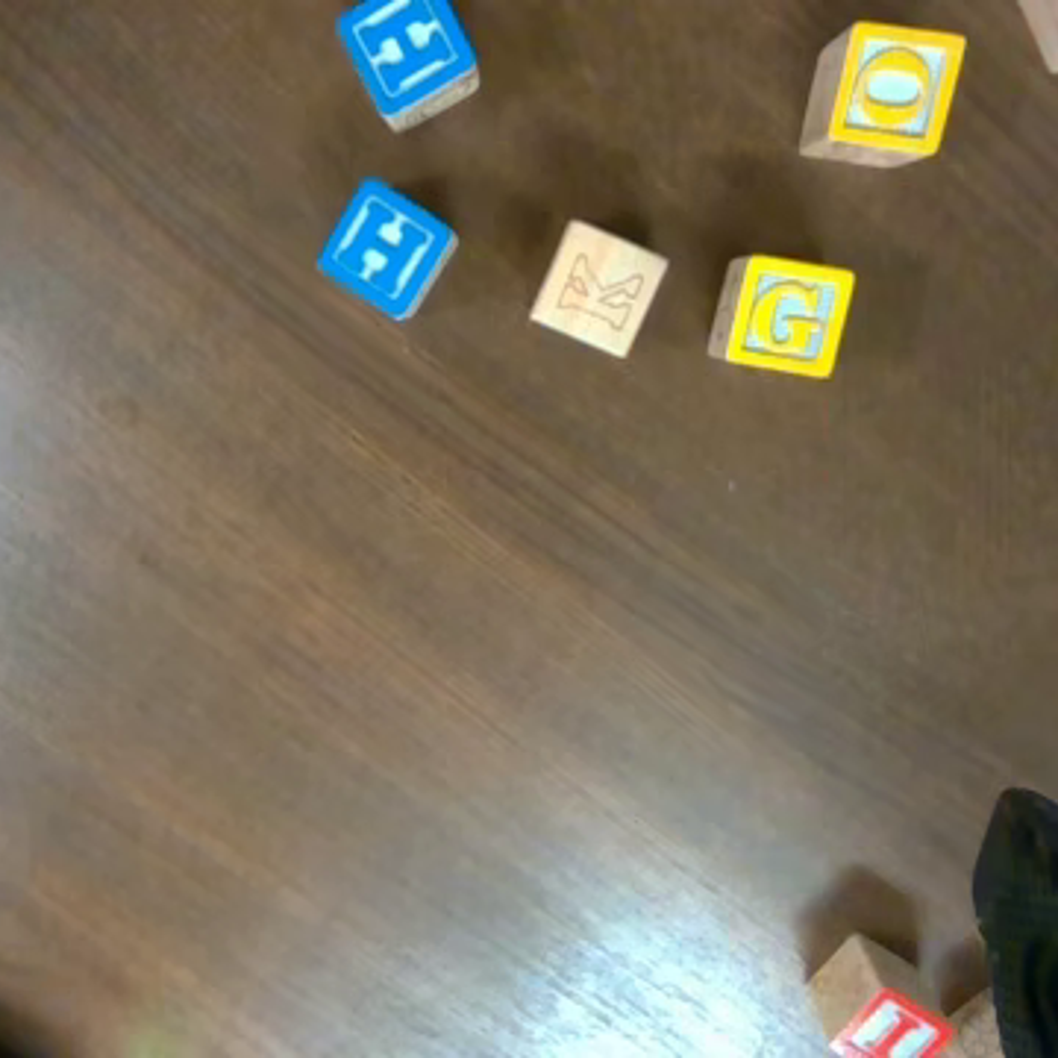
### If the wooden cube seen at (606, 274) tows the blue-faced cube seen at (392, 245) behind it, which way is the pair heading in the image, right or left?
right

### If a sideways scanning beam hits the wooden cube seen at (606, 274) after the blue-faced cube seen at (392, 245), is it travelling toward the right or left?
right

